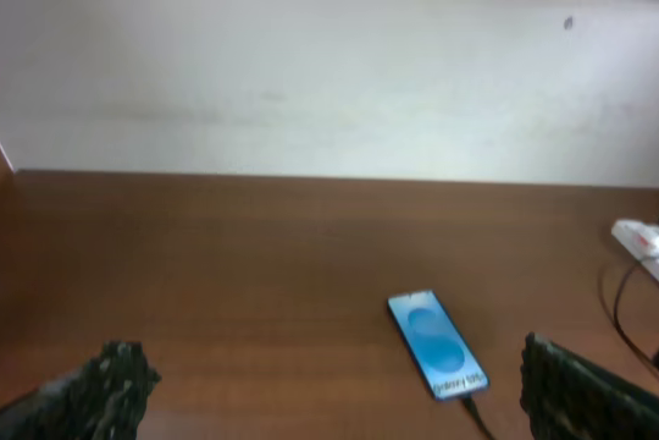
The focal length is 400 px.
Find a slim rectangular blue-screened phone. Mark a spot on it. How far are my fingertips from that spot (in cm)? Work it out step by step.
Where the fingertips would meet: at (335, 361), depth ≈ 9.5 cm
Slim rectangular blue-screened phone: at (455, 378), depth ≈ 47.6 cm
Forward = object depth - fingertip depth = 47.6 - 9.5 = 38.1 cm
Right of the fingertips ≈ 14.2 cm
Down from the fingertips ≈ 15.6 cm
Straight-line distance = sqrt(forward^2 + right^2 + down^2) = sqrt(38.1^2 + 14.2^2 + 15.6^2) = 43.6 cm
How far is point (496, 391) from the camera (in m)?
0.473
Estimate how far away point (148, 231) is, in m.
0.660
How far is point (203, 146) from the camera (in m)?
0.790
